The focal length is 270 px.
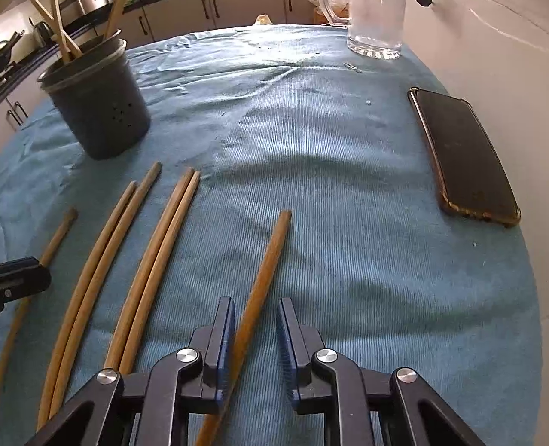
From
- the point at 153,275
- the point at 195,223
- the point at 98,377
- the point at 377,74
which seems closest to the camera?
the point at 98,377

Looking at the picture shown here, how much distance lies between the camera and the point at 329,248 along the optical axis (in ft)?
0.47

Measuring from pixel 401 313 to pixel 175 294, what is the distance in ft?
0.40

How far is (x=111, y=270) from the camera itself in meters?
0.14

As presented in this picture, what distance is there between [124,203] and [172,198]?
0.04 meters

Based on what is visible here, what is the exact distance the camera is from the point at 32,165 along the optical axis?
222mm

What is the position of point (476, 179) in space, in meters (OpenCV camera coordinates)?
(0.156, -0.035, 0.157)

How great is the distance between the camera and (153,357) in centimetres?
11.4

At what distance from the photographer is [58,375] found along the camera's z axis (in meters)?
0.10

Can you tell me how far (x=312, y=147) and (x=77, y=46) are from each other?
240 millimetres

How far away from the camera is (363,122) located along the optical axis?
20.5cm

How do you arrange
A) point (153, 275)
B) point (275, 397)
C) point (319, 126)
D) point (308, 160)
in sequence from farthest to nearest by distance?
point (319, 126) > point (308, 160) > point (153, 275) > point (275, 397)

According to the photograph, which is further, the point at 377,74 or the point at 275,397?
the point at 377,74

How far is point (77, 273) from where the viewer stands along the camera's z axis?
0.14m

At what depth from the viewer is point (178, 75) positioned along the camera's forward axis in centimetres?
27.9

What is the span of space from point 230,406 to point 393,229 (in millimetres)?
132

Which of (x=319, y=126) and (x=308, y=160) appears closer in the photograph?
(x=308, y=160)

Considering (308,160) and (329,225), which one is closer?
(329,225)

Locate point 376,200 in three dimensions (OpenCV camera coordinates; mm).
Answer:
(65, -15, 160)

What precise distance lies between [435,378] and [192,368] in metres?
0.12

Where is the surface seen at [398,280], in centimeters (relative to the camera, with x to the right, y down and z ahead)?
(6.8, 3.0, 13.1)

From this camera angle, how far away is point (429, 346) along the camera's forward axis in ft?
0.36

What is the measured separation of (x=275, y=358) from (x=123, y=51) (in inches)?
9.48
